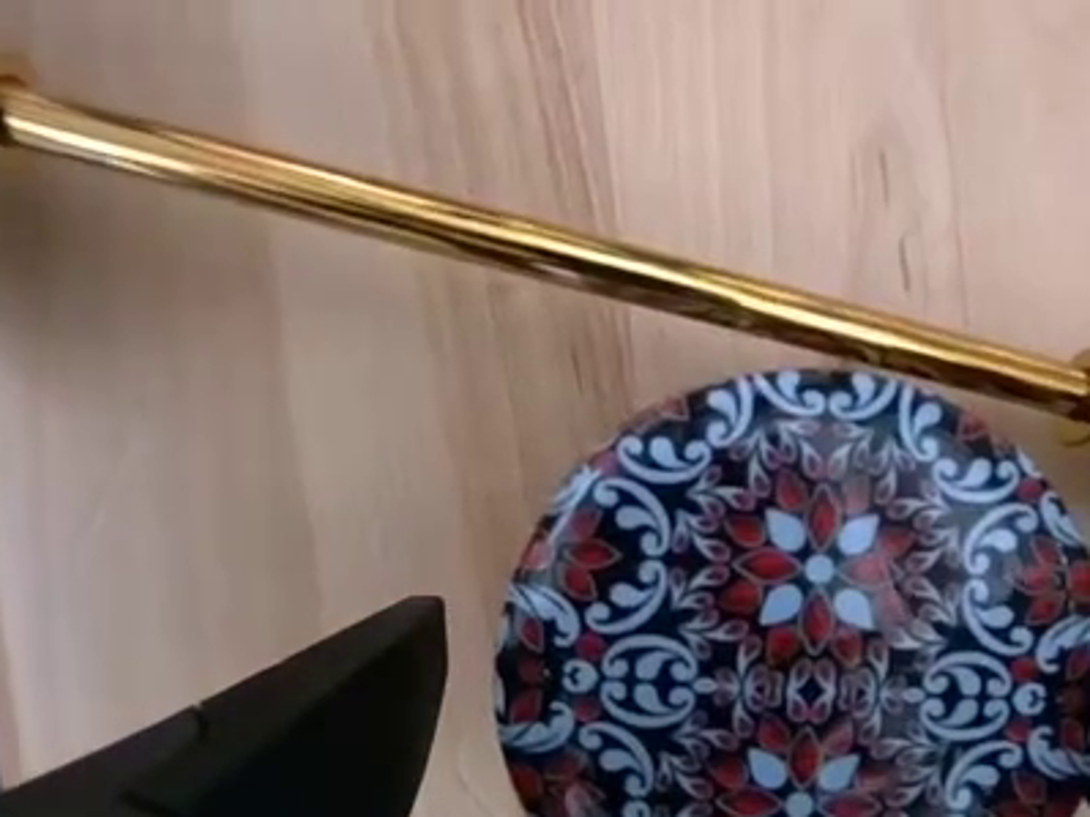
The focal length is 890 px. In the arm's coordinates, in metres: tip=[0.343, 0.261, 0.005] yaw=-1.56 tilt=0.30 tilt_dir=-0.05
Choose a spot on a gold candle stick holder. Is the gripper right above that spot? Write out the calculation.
Gold candle stick holder: at (566, 247)
Spot straight below the gripper: (757, 635)
Offset right in the picture ≈ -0.023 m
Offset up in the picture ≈ 0.045 m
Picture right, in the arm's axes = (cos(yaw), sin(yaw)) = (cos(-1.56), sin(-1.56)) = (0.011, -1.000)
Picture up, in the arm's axes = (-sin(yaw), cos(yaw)) = (1.000, 0.011)
Move = offset right * picture right + offset up * picture up = -0.023 * (0.011, -1.000) + 0.045 * (1.000, 0.011) = (0.045, 0.023) m
Goal = tip + move = (0.343, 0.261) + (0.045, 0.023) = (0.388, 0.284) m
Length of the move = sqrt(0.045^2 + 0.023^2) = 0.051 m
Lined up (within 0.02 m)? 0.051 >= 0.02, so no
